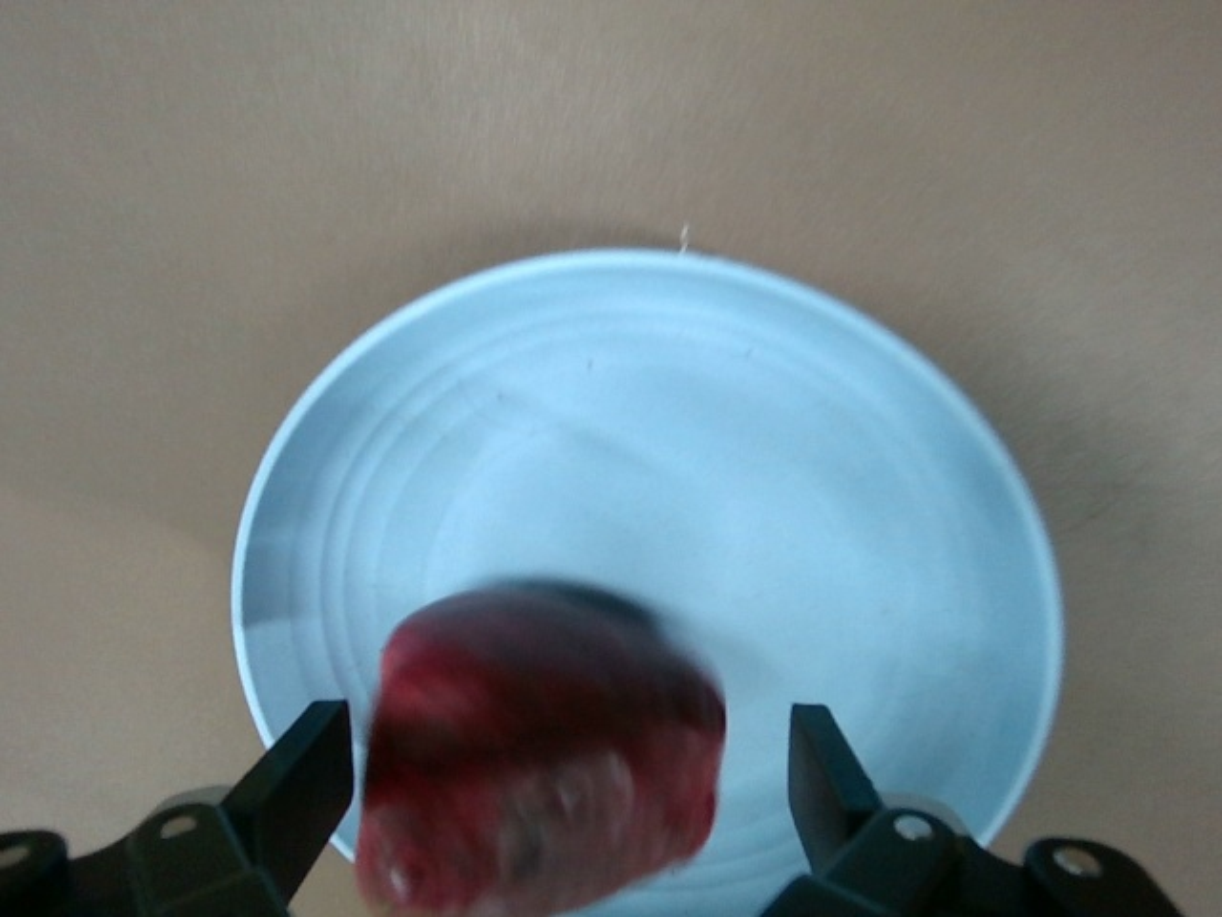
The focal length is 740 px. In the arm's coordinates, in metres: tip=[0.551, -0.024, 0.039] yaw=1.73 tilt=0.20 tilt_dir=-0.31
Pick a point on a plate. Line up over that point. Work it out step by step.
Plate: at (680, 430)
Spot straight below the gripper: (570, 746)
Offset right in the picture ≈ 0.023 m
Offset up in the picture ≈ 0.063 m
Picture right, in the arm's axes = (cos(yaw), sin(yaw)) = (cos(1.73), sin(1.73)) = (-0.159, 0.987)
Picture up, in the arm's axes = (-sin(yaw), cos(yaw)) = (-0.987, -0.159)
Move = offset right × picture right + offset up × picture up = 0.023 × (-0.159, 0.987) + 0.063 × (-0.987, -0.159) = (-0.066, 0.013) m
Target = tip + move = (0.551, -0.024) + (-0.066, 0.013) = (0.485, -0.011) m
Length of the move = √((-0.066)² + 0.013²) = 0.067 m
Lined up to begin with (within 0.02 m)? 0.067 ≥ 0.02, so no
